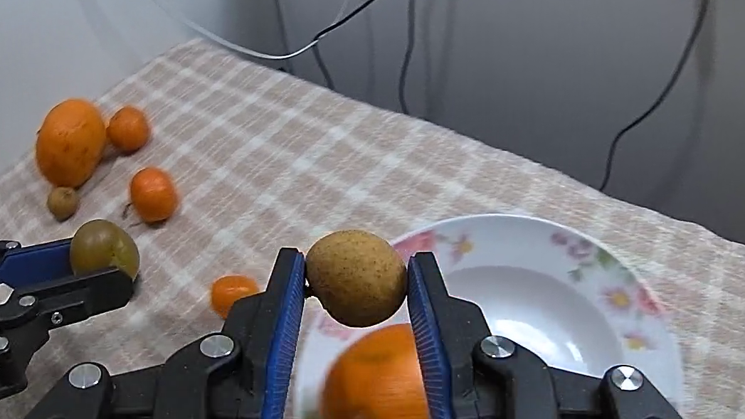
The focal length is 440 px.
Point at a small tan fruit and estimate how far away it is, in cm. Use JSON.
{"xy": [357, 276], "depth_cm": 11.2}
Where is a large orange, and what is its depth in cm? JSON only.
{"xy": [373, 401], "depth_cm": 12.2}
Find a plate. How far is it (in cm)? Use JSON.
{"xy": [547, 286], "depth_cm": 20.6}
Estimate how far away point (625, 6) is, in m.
0.313
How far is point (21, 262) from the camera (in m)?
0.154
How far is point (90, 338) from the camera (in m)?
0.217
